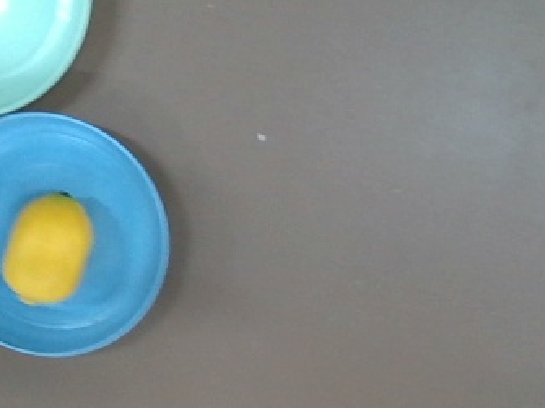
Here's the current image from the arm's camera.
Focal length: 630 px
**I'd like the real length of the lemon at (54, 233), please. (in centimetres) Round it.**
Best guess, 9 cm.

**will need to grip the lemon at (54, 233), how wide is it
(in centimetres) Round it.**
I'd estimate 6 cm.

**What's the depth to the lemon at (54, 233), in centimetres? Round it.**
Somewhere near 46 cm.

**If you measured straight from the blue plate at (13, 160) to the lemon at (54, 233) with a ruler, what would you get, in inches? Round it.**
Estimated: 3 in.

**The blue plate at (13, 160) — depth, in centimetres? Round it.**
Maybe 50 cm.

